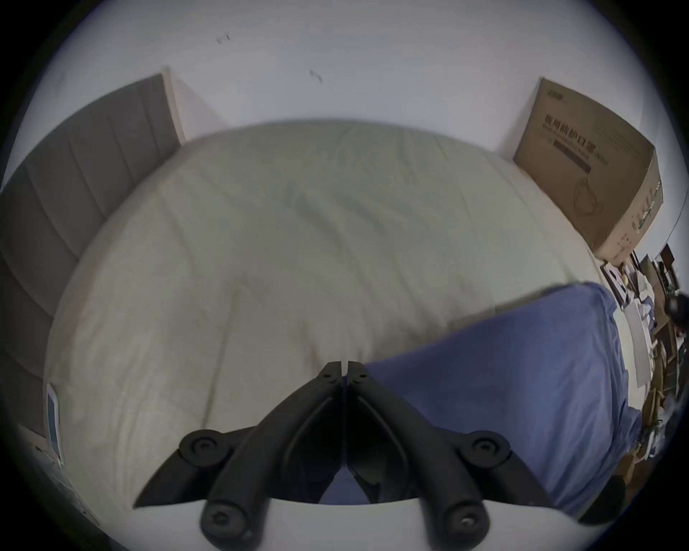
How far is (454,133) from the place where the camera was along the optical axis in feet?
2.046

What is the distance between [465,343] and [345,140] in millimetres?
497

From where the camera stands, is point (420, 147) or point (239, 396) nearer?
point (239, 396)

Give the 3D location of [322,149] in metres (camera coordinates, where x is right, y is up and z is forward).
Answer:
(-0.050, 0.281, 0.391)

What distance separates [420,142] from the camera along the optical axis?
19.29 inches

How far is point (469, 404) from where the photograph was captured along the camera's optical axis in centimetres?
12.7

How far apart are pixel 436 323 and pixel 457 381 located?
57 millimetres

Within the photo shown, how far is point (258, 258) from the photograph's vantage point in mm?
207

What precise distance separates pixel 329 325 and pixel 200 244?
0.195 m

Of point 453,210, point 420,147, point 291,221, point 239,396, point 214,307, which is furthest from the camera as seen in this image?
point 420,147

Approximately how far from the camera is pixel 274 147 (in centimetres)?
40.1

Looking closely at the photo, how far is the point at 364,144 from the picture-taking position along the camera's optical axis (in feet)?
1.384

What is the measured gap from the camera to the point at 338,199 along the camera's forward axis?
27.4cm

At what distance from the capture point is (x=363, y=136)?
1.539 feet

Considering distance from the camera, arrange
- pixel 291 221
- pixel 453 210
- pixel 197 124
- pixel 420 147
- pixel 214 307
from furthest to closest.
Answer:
pixel 197 124 → pixel 420 147 → pixel 453 210 → pixel 291 221 → pixel 214 307

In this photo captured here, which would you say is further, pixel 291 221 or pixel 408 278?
pixel 291 221

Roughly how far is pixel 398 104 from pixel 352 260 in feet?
2.388

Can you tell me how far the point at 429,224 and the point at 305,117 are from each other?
67.1 centimetres

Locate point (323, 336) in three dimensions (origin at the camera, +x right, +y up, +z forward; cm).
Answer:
(-1.8, -5.0, 16.5)

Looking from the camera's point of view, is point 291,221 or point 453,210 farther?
point 453,210

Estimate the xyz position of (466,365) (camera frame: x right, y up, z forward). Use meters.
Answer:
(0.103, -0.076, 0.143)

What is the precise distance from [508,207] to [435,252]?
0.935 ft

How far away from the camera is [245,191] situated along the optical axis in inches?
11.16
